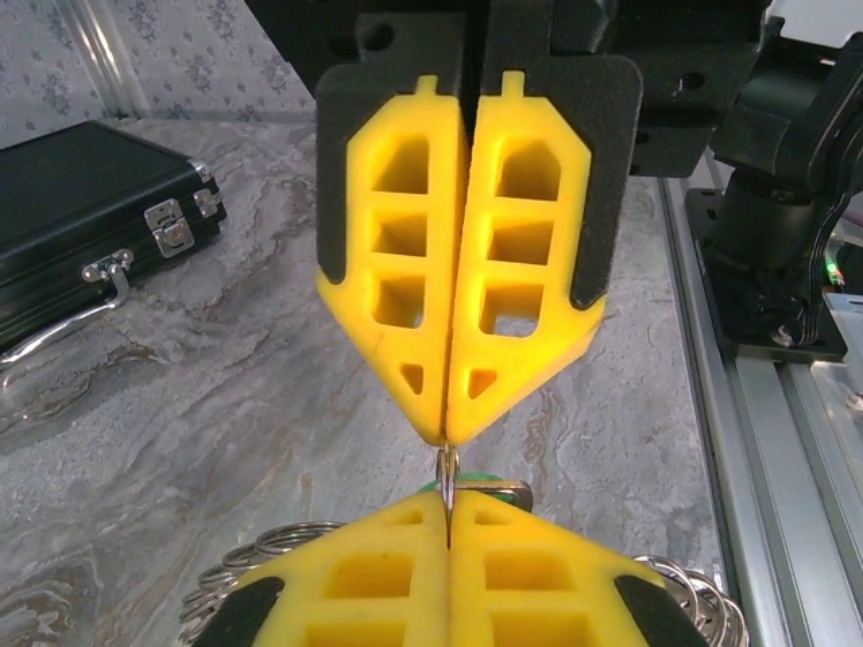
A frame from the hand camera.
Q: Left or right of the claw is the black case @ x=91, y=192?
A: Left.
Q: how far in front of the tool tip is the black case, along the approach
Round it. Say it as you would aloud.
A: Thirty-two centimetres.
